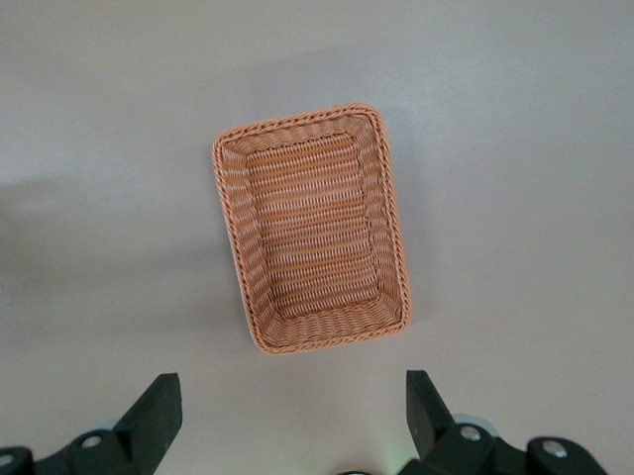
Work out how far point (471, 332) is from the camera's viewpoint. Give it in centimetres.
63.6
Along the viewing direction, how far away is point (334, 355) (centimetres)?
64.8
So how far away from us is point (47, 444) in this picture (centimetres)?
68.5
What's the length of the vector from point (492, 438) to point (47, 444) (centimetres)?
85.3
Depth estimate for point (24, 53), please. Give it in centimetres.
57.4
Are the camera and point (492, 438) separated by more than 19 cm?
no
